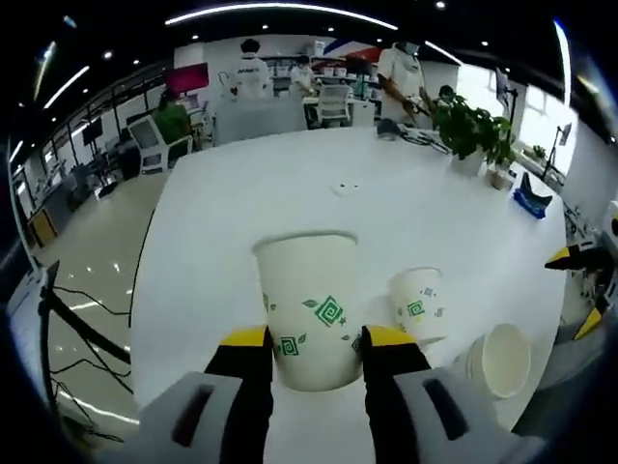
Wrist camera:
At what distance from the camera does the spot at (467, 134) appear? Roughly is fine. around 51 cm
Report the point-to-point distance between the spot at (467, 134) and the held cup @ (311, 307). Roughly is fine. around 79 cm
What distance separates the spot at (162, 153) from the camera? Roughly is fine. around 125 cm
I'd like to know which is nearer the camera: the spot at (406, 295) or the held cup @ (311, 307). the held cup @ (311, 307)
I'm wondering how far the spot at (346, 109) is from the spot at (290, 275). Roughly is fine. around 306 cm
